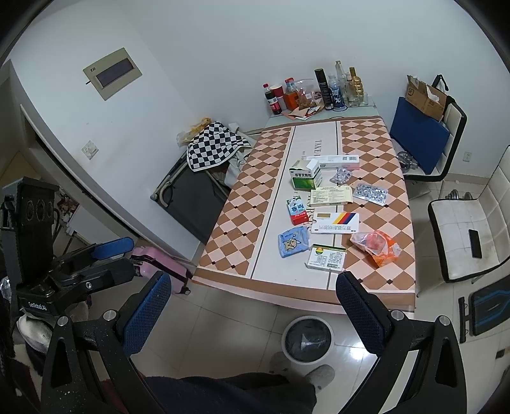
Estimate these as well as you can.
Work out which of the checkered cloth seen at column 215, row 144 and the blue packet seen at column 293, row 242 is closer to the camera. The blue packet.
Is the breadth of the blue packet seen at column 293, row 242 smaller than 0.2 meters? Yep.
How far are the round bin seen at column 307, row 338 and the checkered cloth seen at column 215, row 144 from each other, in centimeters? Roughly 139.0 centimeters.
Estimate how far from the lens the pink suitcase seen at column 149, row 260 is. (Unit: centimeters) Roughly 116.9 centimeters.
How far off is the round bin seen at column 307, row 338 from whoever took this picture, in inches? Roughly 35.7 inches.
